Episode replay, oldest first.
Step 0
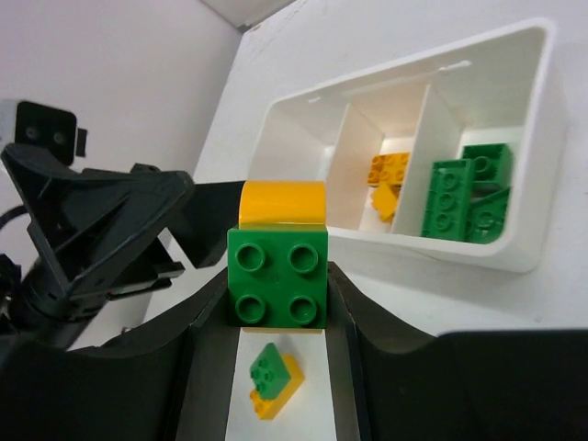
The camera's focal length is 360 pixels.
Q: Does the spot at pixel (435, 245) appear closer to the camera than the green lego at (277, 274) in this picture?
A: no
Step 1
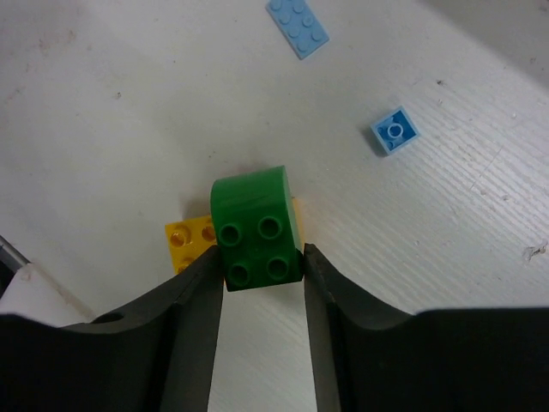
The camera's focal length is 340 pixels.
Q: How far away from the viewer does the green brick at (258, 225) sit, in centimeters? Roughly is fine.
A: 13 cm
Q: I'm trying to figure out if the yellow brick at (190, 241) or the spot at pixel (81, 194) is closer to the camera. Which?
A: the yellow brick at (190, 241)
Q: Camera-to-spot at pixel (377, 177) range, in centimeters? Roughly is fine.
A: 16 cm
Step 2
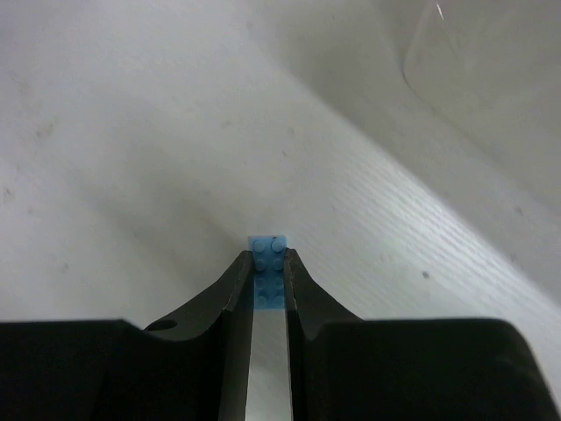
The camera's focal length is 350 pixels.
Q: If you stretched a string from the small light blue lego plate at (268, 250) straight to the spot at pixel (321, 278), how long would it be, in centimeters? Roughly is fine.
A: 3 cm
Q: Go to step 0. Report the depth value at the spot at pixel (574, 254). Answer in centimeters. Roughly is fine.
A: 23 cm
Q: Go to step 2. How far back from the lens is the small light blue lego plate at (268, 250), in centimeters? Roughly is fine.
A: 15 cm
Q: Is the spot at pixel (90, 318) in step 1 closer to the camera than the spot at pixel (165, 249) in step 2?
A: no
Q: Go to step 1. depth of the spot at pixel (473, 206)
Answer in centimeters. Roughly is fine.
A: 15 cm
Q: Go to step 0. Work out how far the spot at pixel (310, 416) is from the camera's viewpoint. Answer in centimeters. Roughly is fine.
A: 35 cm
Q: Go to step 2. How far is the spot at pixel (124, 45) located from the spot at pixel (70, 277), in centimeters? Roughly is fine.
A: 11 cm
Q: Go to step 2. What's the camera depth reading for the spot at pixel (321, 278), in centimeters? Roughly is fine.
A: 15 cm
